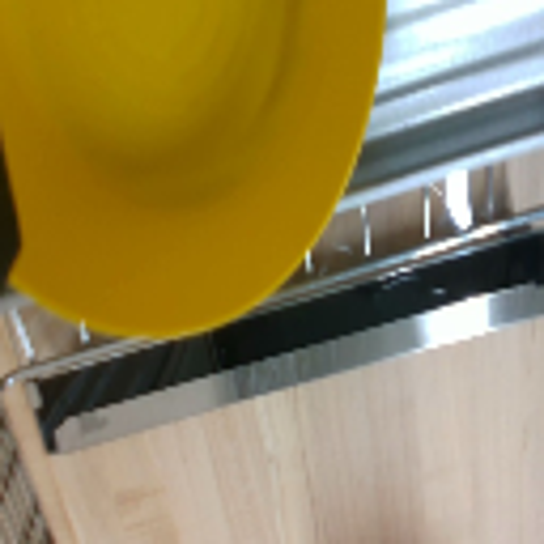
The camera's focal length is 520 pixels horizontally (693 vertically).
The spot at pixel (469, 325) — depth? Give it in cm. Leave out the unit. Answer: 27.2
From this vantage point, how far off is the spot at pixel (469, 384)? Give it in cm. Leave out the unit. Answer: 31.9
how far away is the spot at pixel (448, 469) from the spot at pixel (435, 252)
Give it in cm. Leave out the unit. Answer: 12.7
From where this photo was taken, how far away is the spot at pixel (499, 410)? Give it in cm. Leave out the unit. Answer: 32.6
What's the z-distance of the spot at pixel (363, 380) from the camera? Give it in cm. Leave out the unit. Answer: 31.5
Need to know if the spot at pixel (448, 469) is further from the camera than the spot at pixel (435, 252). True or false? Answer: True.
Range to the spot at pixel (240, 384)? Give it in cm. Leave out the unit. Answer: 26.5
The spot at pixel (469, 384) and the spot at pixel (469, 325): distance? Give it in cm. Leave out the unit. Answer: 5.9
